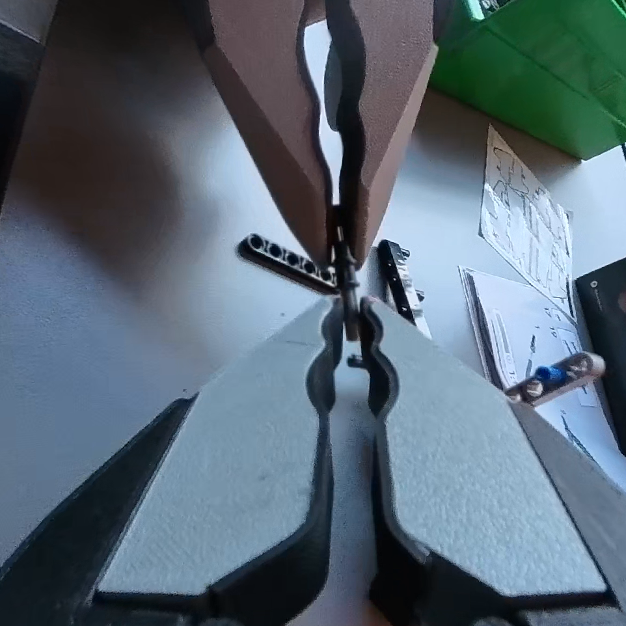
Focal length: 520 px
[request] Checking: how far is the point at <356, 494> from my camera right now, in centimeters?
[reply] 18.4 cm
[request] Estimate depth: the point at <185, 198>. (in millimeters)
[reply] 187 mm
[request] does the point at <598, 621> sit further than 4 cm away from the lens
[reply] yes
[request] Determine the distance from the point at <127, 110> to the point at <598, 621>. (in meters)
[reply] 0.190 m
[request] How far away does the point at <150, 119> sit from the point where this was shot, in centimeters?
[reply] 19.1 cm
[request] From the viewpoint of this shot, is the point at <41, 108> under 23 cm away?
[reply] yes
